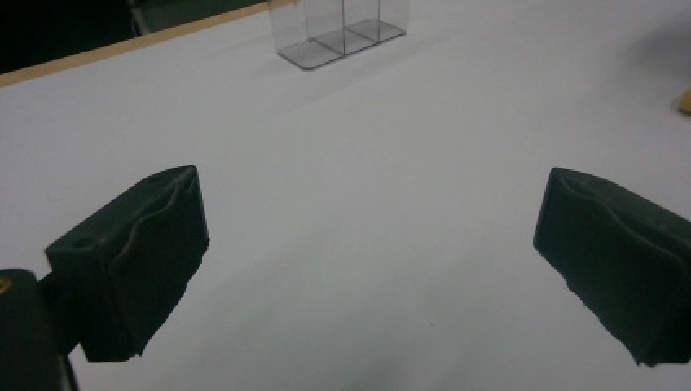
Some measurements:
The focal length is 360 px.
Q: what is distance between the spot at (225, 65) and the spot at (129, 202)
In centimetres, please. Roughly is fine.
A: Roughly 30 centimetres
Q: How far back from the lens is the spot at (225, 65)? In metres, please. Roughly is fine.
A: Roughly 0.34 metres
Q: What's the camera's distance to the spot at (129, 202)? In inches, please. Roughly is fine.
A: Roughly 3 inches
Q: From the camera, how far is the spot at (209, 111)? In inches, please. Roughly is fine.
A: Roughly 11 inches
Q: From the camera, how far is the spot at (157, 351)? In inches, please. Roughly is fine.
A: Roughly 6 inches
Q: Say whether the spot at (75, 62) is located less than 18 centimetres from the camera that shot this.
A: No
